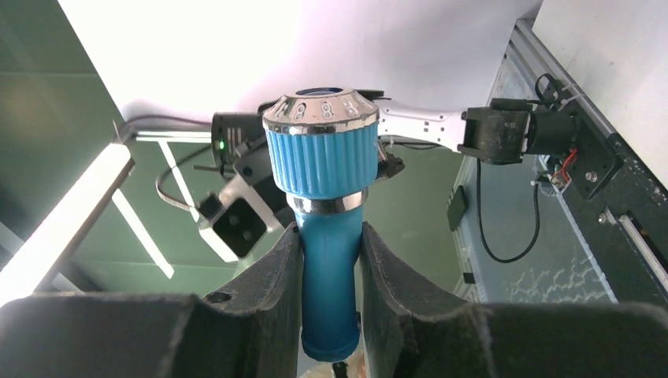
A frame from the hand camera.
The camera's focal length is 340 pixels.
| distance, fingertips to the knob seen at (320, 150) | 57 mm |
